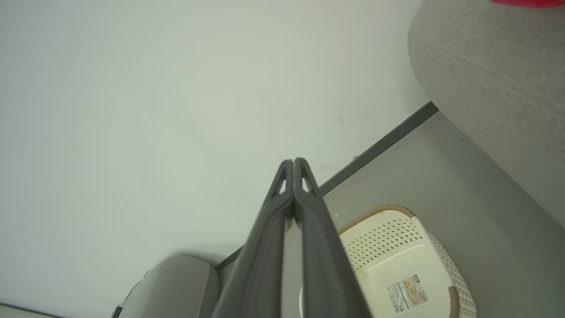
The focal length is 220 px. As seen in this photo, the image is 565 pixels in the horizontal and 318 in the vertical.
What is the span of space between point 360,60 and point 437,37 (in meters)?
0.245

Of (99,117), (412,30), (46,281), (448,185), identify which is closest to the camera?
(412,30)

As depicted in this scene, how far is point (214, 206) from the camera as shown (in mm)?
866

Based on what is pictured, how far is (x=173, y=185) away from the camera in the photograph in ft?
2.585

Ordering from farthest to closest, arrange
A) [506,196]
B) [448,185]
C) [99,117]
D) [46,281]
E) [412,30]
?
[46,281] > [99,117] > [448,185] > [506,196] > [412,30]

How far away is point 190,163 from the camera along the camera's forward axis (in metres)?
0.713

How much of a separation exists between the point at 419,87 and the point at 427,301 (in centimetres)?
47.2

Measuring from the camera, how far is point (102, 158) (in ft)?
2.274

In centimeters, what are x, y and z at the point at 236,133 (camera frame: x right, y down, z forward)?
(-13.3, -6.8, 63.3)

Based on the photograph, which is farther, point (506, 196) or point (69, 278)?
point (69, 278)

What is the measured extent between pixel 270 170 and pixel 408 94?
0.450 metres

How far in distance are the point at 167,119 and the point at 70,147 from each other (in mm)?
358

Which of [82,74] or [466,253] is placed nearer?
[466,253]

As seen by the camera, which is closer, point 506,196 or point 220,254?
point 506,196

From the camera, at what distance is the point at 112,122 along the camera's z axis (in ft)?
1.961

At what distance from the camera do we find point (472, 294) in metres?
0.351

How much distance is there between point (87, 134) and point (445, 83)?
0.861 m

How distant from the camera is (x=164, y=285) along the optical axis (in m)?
0.935

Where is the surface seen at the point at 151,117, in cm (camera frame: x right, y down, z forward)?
(-36.7, -11.0, 60.2)

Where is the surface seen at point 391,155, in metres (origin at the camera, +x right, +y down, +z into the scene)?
(0.319, -0.004, 0.636)

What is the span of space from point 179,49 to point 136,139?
32.6 centimetres

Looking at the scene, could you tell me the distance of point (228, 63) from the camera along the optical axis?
0.502 meters

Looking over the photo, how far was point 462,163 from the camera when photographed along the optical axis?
0.469 m
